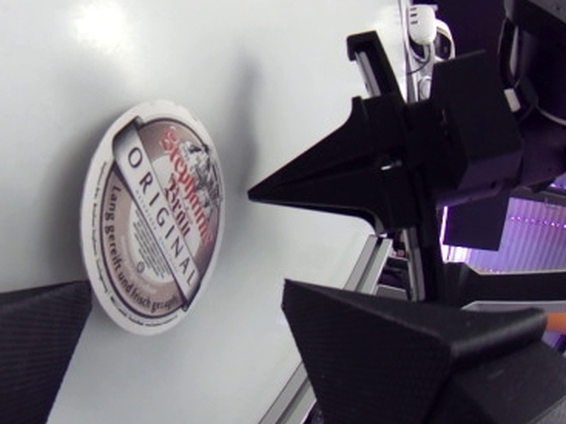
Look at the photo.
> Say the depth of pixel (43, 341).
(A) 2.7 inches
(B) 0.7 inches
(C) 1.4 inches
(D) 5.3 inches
A
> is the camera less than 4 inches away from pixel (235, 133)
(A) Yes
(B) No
B
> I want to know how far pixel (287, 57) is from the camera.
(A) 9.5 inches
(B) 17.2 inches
A
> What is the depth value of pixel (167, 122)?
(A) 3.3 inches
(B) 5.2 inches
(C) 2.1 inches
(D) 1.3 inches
B
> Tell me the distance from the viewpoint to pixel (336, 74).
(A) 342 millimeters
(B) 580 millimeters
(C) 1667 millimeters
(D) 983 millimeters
A
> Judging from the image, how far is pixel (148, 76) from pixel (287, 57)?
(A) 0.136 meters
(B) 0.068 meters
A
